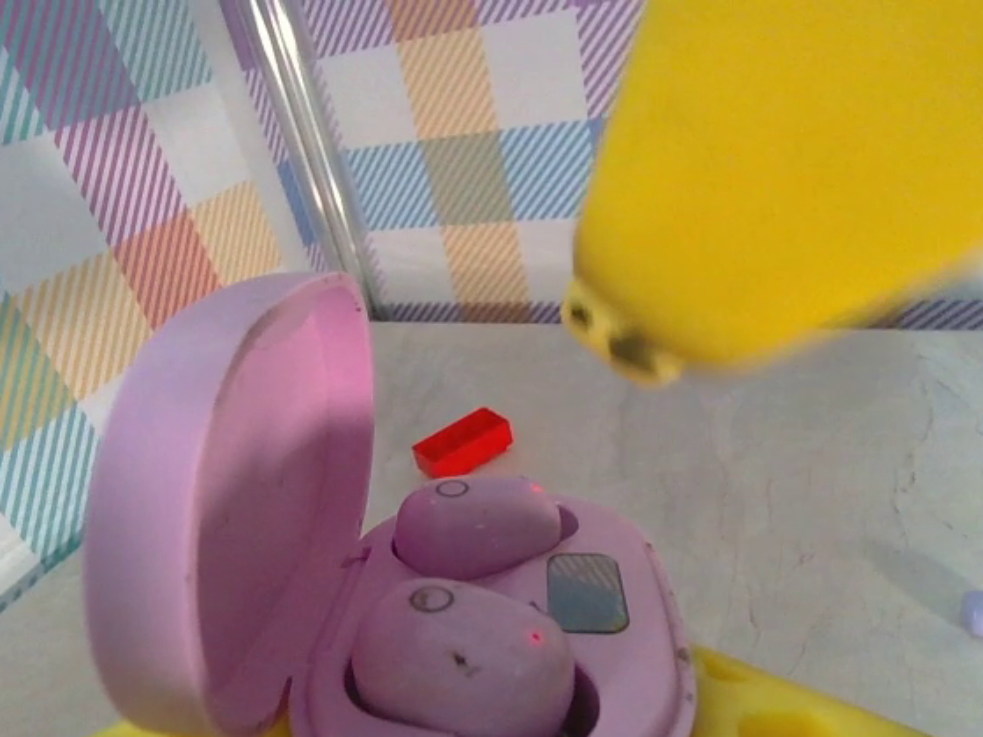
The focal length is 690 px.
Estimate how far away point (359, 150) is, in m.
0.718
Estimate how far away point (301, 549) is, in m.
0.086
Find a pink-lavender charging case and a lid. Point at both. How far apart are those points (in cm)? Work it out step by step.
Pink-lavender charging case: at (234, 576), depth ≈ 6.8 cm
Lid: at (231, 475), depth ≈ 6.9 cm
Difference in the image plane ≈ 1.0 cm
Depth difference = 6.9 − 6.8 = 0.1 cm
Distance = √(difference in the image plane² + depth difference²) = √(1.0² + 0.1²) = 1.0 cm
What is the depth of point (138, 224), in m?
0.562
